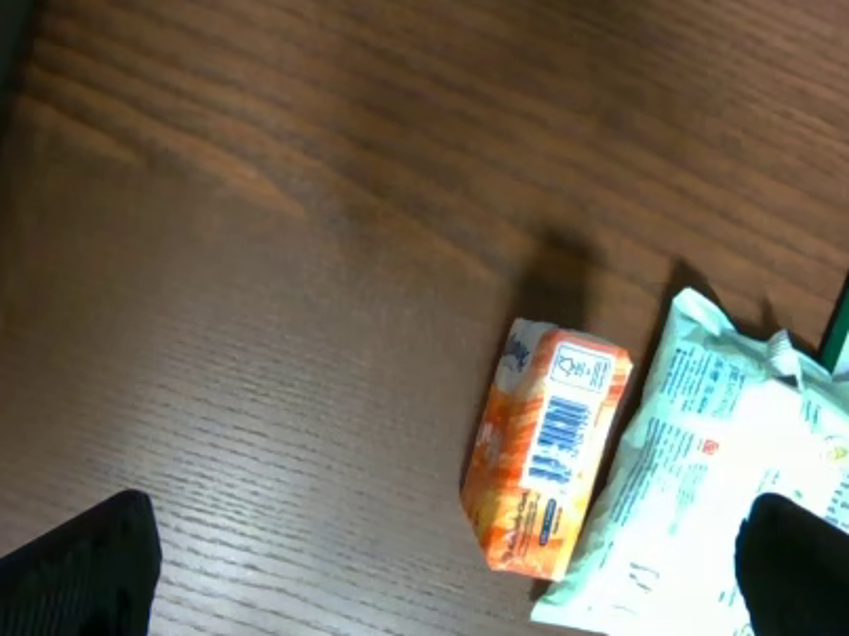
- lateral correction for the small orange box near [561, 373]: right by 35 mm
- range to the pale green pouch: 234 mm
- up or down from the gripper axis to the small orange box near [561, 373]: down
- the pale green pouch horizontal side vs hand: right
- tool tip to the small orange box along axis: 101 mm
